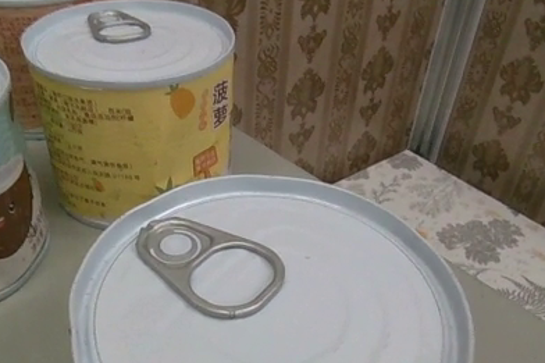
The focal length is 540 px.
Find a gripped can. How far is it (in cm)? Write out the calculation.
Pixel: (131, 73)
Edges: (44, 127), (231, 80)
Apparent size = √((231 - 44)² + (127 - 80)²) = 193 px
Real size ≈ 6.8 cm
Depth = focal length × real size / apparent size = 540 × 6.8 / 193 = 19.0 cm
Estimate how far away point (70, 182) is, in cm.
20.1
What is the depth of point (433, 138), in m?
0.938
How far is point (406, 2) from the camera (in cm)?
74.5
